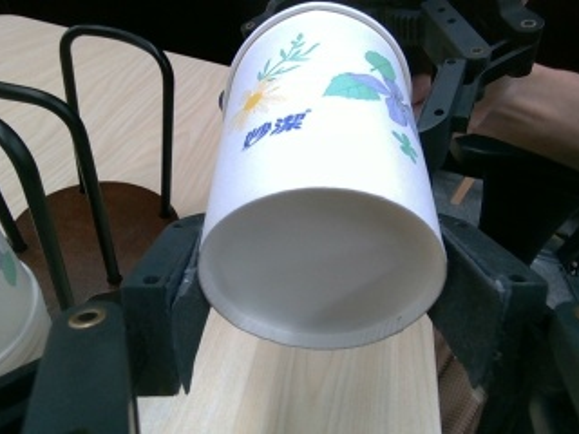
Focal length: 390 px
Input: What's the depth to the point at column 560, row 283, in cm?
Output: Around 132.2 centimetres.
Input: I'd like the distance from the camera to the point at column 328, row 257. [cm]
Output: Around 7.3 centimetres.
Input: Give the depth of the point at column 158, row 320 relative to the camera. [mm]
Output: Around 66 millimetres.
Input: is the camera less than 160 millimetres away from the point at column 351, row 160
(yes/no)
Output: Yes.
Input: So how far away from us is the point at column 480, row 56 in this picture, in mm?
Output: Around 143 millimetres.
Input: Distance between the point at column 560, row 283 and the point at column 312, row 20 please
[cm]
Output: Around 153.5 centimetres.
